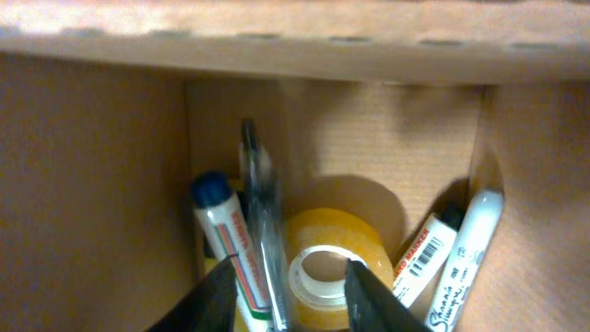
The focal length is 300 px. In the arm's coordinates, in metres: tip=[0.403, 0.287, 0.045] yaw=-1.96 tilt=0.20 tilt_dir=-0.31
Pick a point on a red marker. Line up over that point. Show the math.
Red marker: at (429, 254)
Going straight down, the gripper lands at: (293, 223)
Offset right in the picture ≈ 0.060 m
Offset up in the picture ≈ -0.013 m
Picture right, in the arm's axes = (cos(yaw), sin(yaw)) = (cos(-1.96), sin(-1.96)) = (-0.379, -0.925)
Picture up, in the arm's axes = (-sin(yaw), cos(yaw)) = (0.925, -0.379)
Move = offset right · picture right + offset up · picture up = 0.060 · (-0.379, -0.925) + (-0.013) · (0.925, -0.379) = (-0.035, -0.051) m
Goal = tip + move = (0.403, 0.287) + (-0.035, -0.051) = (0.368, 0.236) m
Distance to move = √((-0.035)² + (-0.051)²) = 0.062 m
Lined up to begin with (within 0.02 m)? 0.062 ≥ 0.02, so no
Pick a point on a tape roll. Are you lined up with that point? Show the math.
Tape roll: at (332, 263)
Going straight down, the gripper lands at: (293, 223)
Offset right in the picture ≈ 0.020 m
Offset up in the picture ≈ -0.027 m
Picture right, in the arm's axes = (cos(yaw), sin(yaw)) = (cos(-1.96), sin(-1.96)) = (-0.379, -0.925)
Picture up, in the arm's axes = (-sin(yaw), cos(yaw)) = (0.925, -0.379)
Move = offset right · picture right + offset up · picture up = 0.020 · (-0.379, -0.925) + (-0.027) · (0.925, -0.379) = (-0.033, -0.008) m
Goal = tip + move = (0.403, 0.287) + (-0.033, -0.008) = (0.370, 0.279) m
Distance to move = √((-0.033)² + (-0.008)²) = 0.034 m
Lined up (within 0.02 m)? 0.034 ≥ 0.02, so no
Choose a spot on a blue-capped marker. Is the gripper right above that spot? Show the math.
Blue-capped marker: at (219, 242)
Going straight down, the gripper lands at: (293, 223)
Offset right in the picture ≈ -0.029 m
Offset up in the picture ≈ -0.001 m
Picture right, in the arm's axes = (cos(yaw), sin(yaw)) = (cos(-1.96), sin(-1.96)) = (-0.379, -0.925)
Picture up, in the arm's axes = (-sin(yaw), cos(yaw)) = (0.925, -0.379)
Move = offset right · picture right + offset up · picture up = -0.029 · (-0.379, -0.925) + (-0.001) · (0.925, -0.379) = (0.010, 0.027) m
Goal = tip + move = (0.403, 0.287) + (0.010, 0.027) = (0.413, 0.314) m
Distance to move = √(0.010² + 0.027²) = 0.029 m
Lined up (within 0.02 m)? 0.029 ≥ 0.02, so no
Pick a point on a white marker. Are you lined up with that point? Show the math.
White marker: at (472, 248)
Going straight down, the gripper lands at: (293, 223)
Offset right in the picture ≈ 0.073 m
Offset up in the picture ≈ -0.005 m
Picture right, in the arm's axes = (cos(yaw), sin(yaw)) = (cos(-1.96), sin(-1.96)) = (-0.379, -0.925)
Picture up, in the arm's axes = (-sin(yaw), cos(yaw)) = (0.925, -0.379)
Move = offset right · picture right + offset up · picture up = 0.073 · (-0.379, -0.925) + (-0.005) · (0.925, -0.379) = (-0.032, -0.066) m
Goal = tip + move = (0.403, 0.287) + (-0.032, -0.066) = (0.371, 0.221) m
Distance to move = √((-0.032)² + (-0.066)²) = 0.073 m
Lined up (within 0.02 m)? 0.073 ≥ 0.02, so no
